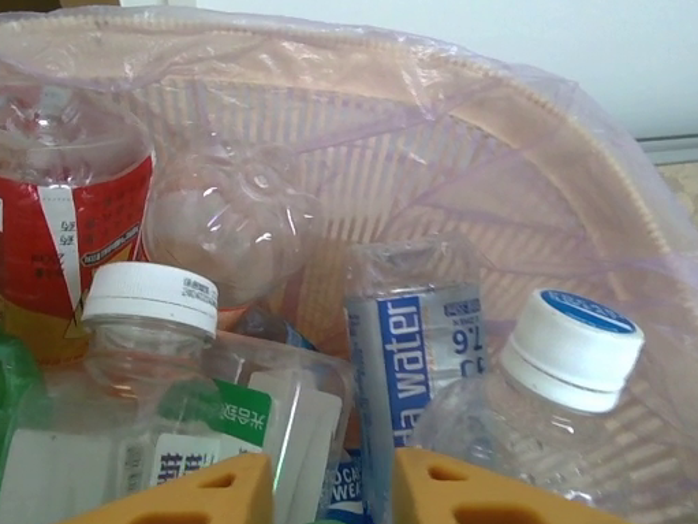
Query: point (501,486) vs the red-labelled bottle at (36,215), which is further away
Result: The red-labelled bottle at (36,215), it's more distant.
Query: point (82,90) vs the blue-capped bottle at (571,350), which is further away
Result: Point (82,90), it's more distant.
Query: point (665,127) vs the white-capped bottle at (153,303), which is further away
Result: Point (665,127), it's more distant.
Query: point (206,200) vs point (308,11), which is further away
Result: Point (308,11), it's more distant.
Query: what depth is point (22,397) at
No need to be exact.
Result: 6 in, roughly.
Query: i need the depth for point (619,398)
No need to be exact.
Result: 6 in or so.
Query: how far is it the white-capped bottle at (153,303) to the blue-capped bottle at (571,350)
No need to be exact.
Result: Best guess: 5 in.
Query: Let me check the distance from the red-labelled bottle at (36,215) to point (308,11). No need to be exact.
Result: My estimate is 16 in.
